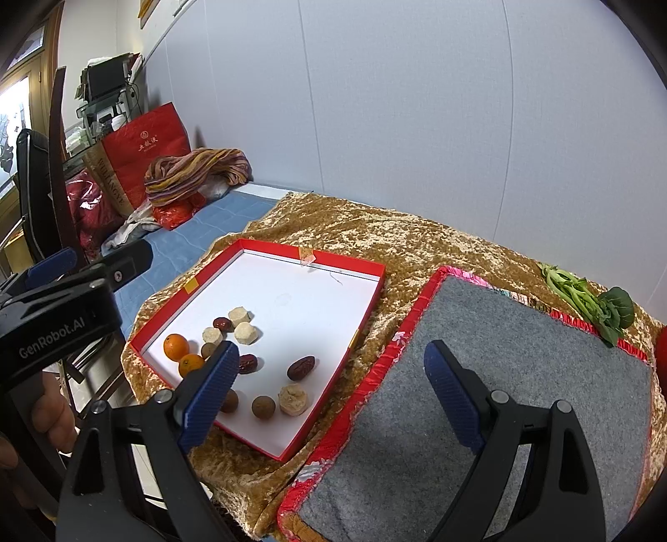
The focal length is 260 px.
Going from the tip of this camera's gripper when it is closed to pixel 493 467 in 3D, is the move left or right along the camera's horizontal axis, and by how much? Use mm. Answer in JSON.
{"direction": "right", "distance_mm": 40}

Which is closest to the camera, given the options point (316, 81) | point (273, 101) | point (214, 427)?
point (214, 427)

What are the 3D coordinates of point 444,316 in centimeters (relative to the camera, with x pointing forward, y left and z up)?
(27.3, -13.0, -4.6)

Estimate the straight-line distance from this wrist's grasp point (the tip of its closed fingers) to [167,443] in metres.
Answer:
0.093

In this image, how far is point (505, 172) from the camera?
12.03 inches

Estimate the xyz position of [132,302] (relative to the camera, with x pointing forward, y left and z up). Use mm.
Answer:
(362, 358, -46)

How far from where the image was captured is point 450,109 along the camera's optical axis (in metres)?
0.303

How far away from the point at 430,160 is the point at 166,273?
518mm

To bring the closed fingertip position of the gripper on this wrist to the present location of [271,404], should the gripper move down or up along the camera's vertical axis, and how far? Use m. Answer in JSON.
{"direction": "down", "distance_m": 0.079}

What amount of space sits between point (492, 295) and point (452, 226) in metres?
0.179

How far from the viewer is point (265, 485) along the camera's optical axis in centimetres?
14.4

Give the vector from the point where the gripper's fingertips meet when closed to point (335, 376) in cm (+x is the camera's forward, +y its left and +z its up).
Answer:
(8.9, -0.3, -5.2)

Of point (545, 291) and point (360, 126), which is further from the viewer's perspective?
point (360, 126)

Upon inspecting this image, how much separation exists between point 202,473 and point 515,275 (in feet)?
1.484

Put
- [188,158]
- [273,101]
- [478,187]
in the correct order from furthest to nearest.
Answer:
[188,158] > [273,101] > [478,187]

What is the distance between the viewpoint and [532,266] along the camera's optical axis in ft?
1.068

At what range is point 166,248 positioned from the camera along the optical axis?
499 millimetres

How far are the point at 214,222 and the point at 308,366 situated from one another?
46.0 centimetres

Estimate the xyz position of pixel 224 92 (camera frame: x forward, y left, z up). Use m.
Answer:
(0.559, 0.308, 0.534)

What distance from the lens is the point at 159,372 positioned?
0.250m

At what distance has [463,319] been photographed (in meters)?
0.267

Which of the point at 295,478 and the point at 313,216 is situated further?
the point at 313,216

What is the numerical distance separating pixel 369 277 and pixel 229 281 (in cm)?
21.0

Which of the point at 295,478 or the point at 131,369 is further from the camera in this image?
the point at 131,369

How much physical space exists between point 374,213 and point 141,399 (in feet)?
1.550

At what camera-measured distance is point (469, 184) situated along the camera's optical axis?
1.175ft

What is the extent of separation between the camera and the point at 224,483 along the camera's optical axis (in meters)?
0.150
